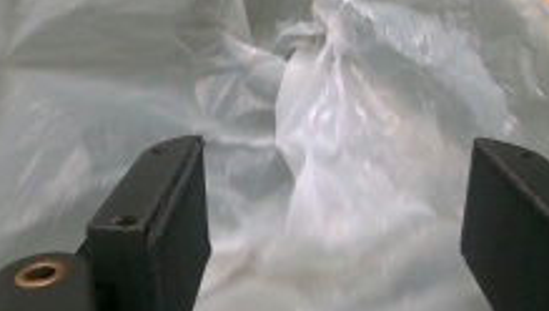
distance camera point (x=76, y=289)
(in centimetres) 7.1 cm
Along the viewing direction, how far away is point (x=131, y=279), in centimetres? 7.8 cm
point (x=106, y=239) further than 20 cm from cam no
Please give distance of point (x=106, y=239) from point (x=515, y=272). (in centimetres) 6.7 cm
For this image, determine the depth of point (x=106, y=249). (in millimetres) 77 mm
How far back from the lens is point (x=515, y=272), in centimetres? 9.1 cm
